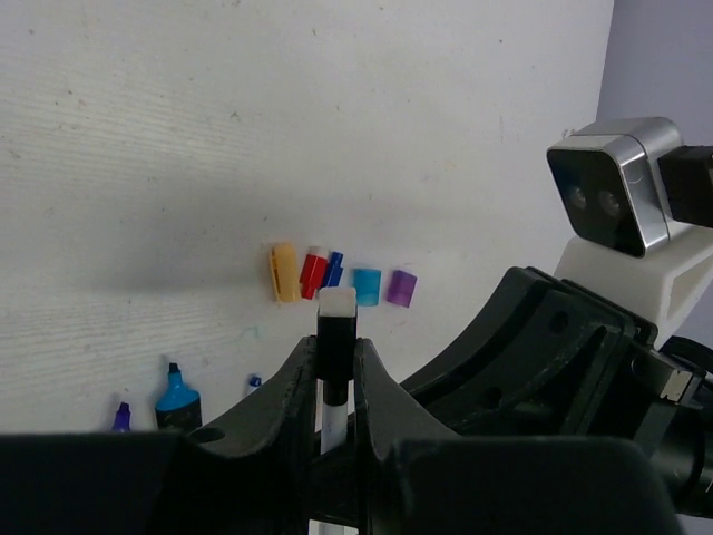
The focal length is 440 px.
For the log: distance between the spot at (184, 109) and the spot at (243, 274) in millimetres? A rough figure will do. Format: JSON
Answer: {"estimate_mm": 110}
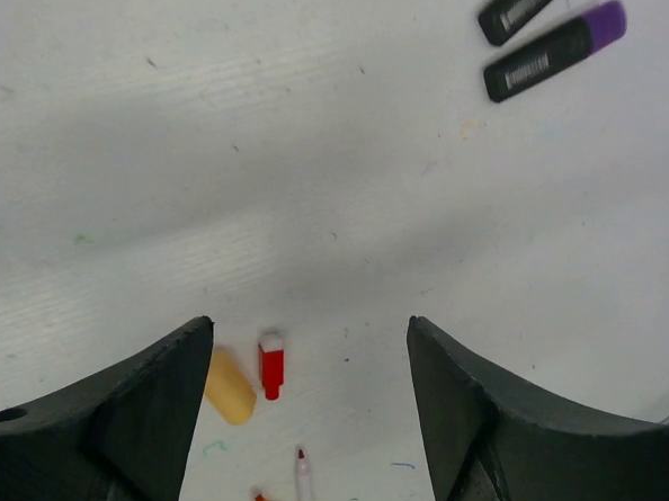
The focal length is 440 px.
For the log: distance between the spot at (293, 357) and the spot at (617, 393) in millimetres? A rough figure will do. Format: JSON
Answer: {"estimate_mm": 349}
